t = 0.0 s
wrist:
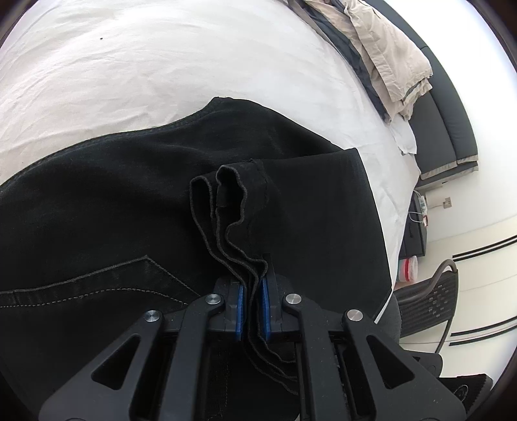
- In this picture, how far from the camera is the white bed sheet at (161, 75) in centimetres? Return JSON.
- {"estimate_cm": 13.8}
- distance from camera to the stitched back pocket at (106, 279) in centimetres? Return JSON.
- {"estimate_cm": 8.2}
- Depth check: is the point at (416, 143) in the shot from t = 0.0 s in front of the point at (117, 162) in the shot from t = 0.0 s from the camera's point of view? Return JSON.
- {"estimate": false}
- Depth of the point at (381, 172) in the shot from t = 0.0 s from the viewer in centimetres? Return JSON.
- {"estimate_cm": 44.7}
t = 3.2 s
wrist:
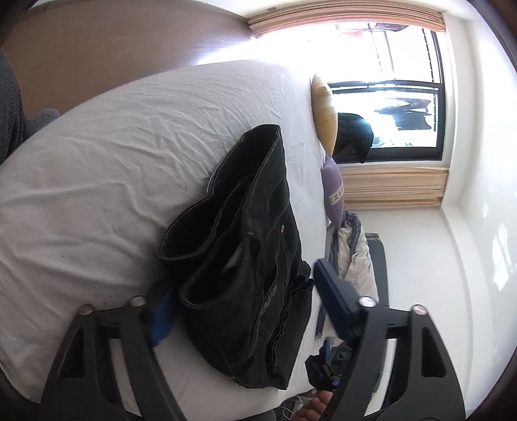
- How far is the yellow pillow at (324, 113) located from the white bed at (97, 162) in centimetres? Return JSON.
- {"estimate_cm": 103.1}
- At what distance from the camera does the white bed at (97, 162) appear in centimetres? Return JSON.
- {"estimate_cm": 8.1}
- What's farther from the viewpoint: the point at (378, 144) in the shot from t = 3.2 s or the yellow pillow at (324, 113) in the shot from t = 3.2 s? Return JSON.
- {"estimate": "point at (378, 144) in the shot from t = 3.2 s"}
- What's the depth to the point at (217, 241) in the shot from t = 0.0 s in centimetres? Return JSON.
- {"estimate_cm": 10.3}
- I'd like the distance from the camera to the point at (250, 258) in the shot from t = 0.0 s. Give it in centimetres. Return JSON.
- {"estimate_cm": 10.3}
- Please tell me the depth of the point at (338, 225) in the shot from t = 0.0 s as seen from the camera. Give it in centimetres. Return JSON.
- {"estimate_cm": 19.8}
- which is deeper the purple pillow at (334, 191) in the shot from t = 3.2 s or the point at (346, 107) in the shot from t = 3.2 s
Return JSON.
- {"estimate": "point at (346, 107) in the shot from t = 3.2 s"}
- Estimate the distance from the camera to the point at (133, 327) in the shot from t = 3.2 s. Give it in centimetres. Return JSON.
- {"estimate_cm": 6.0}
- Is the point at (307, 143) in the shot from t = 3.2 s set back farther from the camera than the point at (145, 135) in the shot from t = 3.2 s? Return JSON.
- {"estimate": true}
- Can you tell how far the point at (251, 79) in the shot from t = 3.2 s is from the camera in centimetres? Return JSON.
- {"estimate_cm": 25.5}
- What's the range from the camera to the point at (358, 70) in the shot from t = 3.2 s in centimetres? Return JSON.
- {"estimate_cm": 214.2}
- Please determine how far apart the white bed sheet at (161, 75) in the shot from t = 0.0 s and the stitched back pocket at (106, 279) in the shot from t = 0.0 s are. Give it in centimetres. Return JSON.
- {"estimate_cm": 16.9}
